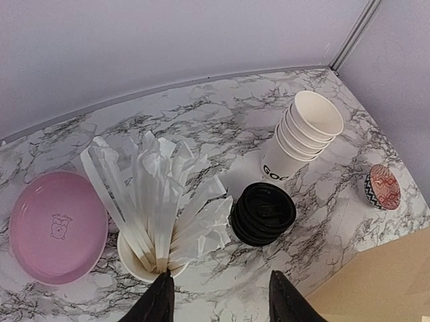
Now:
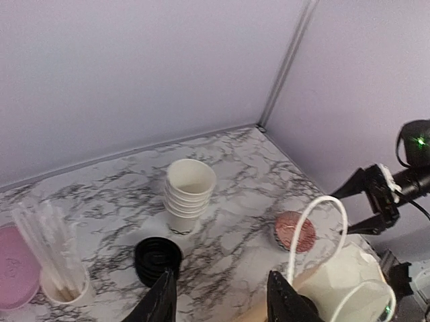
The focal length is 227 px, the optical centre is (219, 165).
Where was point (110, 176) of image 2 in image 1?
[184, 105]
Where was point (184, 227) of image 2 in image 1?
[290, 171]
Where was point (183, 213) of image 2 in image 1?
[301, 155]
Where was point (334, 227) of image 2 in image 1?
[407, 188]
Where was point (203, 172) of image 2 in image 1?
[325, 109]
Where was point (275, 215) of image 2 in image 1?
[360, 166]
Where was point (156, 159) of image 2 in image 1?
[237, 89]
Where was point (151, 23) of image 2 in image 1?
out of view
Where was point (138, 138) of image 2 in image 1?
[215, 64]
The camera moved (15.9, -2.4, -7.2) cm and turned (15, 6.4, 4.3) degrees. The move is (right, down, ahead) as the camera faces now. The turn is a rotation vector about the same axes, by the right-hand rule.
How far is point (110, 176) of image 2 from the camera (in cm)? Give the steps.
In image 1: (184, 105)
Lens distortion: too large to triangulate
Depth by eye ≈ 57.2 cm
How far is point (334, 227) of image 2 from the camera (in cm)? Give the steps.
In image 1: (407, 188)
Lens distortion: too large to triangulate
Depth by eye ≈ 62.7 cm
